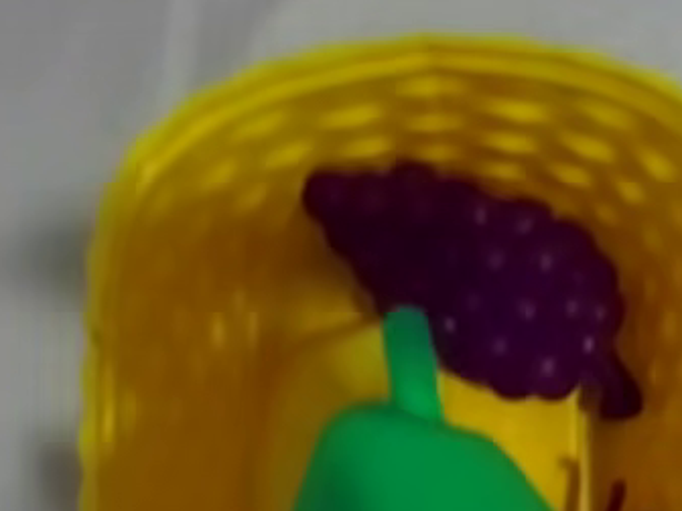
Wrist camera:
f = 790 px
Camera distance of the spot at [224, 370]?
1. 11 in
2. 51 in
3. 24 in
1.
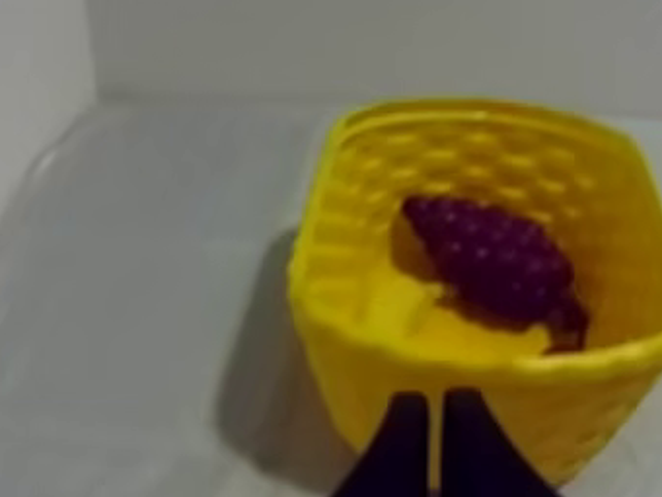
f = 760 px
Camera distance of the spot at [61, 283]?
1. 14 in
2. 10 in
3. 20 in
3.
